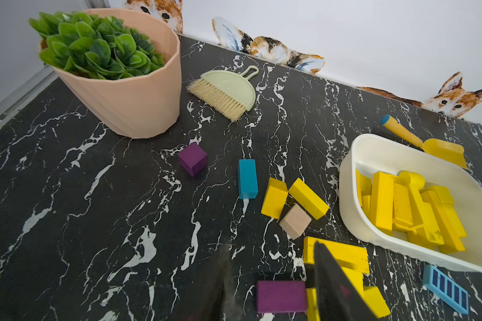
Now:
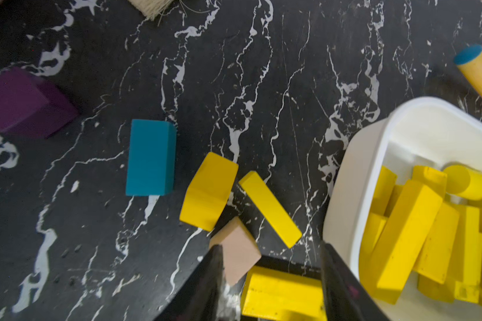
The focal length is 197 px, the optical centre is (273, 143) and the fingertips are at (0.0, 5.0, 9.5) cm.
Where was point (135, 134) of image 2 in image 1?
[241, 165]
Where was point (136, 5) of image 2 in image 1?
[228, 117]
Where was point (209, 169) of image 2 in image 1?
[272, 184]
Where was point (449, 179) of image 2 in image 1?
[400, 179]
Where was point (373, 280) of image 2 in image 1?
[373, 221]
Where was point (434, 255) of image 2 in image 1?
[401, 209]
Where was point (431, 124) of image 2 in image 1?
[375, 148]
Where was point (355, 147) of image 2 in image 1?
[343, 167]
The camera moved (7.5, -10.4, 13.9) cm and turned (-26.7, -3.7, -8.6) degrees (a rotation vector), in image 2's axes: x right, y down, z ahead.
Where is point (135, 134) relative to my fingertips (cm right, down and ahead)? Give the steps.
In image 1: (241, 165)
Lens distortion: small
Corrected for the turn = (241, 165) rotated by (26.7, 3.7, 8.6) degrees = (257, 66)
Disparity in x = 257 - 135 = 122 px
Pixels from centre = 257 - 273 = -16 px
Depth = (focal length * move right - pixels from centre * move ahead) / disparity = (197 * 7.5 - (-16) * 13.9) / 122 = (1477.5 - (-222.4)) / 122 = 1699.9 / 122 = 13.9 cm
Right of the camera = (x - centre x) * depth / focal length = (135 - 273) * 13.9 / 197 = -9.7 cm
Down from the camera = (y - centre y) * depth / focal length = (134 - 143) * 13.9 / 197 = -0.6 cm
From the fingertips = (right, down, depth) - fingertips = (-9.7, -0.6, 13.9) - (0.0, 5.0, 9.5) = (-9.7, -5.6, 4.4) cm
Between the fingers? no
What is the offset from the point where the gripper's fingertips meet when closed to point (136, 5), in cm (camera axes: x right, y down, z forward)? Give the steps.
In image 1: (228, 117)
Lens distortion: small
Corrected for the turn = (228, 117) rotated by (26.7, 3.7, 8.6) degrees = (247, 3)
Disparity in x = 247 - 136 = 111 px
Pixels from centre = 247 - 273 = -26 px
Depth = (focal length * move right - pixels from centre * move ahead) / disparity = (197 * 7.5 - (-26) * 13.9) / 111 = (1477.5 - (-361.4)) / 111 = 1838.9 / 111 = 16.6 cm
Right of the camera: about -11.6 cm
Down from the camera: about -11.0 cm
From the fingertips = (right, down, depth) - fingertips = (-11.6, -11.0, 16.6) - (0.0, 5.0, 9.5) = (-11.6, -16.0, 7.1) cm
Between the fingers? no
